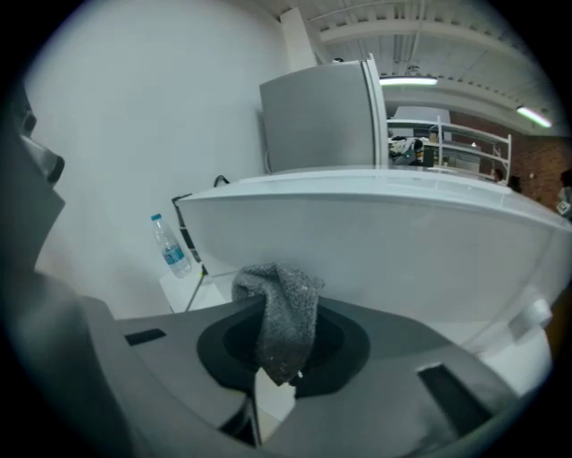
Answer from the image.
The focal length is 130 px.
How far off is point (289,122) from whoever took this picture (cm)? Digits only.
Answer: 55.0
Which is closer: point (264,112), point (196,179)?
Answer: point (196,179)
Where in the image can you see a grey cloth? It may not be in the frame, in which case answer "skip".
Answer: (285,309)
